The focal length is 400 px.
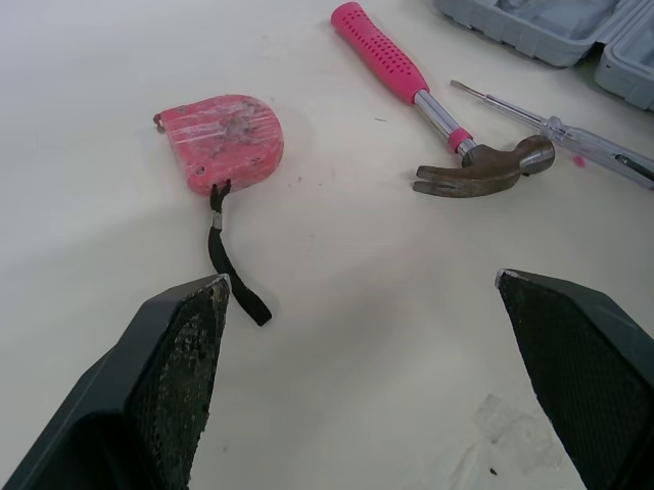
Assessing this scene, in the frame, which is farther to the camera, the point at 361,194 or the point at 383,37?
the point at 383,37

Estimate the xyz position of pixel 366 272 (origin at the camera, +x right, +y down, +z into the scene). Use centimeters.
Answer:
(1.6, 1.3, 17.7)

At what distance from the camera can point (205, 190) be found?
0.20 metres

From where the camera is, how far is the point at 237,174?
7.78 inches

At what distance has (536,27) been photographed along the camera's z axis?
257 millimetres

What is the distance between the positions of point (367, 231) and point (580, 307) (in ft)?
0.40

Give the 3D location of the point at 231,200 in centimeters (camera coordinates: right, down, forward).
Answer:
(-4.8, -2.1, 19.9)

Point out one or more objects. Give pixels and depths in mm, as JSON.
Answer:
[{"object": "screwdriver", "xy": [557, 128], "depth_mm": 225}, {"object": "tape measure", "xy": [220, 139], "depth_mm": 200}, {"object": "hammer", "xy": [419, 88], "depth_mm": 235}]

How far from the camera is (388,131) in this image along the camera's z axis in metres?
0.23

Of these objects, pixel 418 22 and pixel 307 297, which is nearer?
pixel 307 297

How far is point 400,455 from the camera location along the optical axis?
5.55 inches

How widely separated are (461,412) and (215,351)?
10.2 cm

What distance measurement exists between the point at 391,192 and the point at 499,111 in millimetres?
93

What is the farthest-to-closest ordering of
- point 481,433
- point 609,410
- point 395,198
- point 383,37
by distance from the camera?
point 383,37
point 395,198
point 481,433
point 609,410

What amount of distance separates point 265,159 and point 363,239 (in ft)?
0.21

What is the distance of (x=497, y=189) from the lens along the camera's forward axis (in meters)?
0.20

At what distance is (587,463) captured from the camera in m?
0.07

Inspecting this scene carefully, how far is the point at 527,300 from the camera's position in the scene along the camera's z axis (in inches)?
3.59
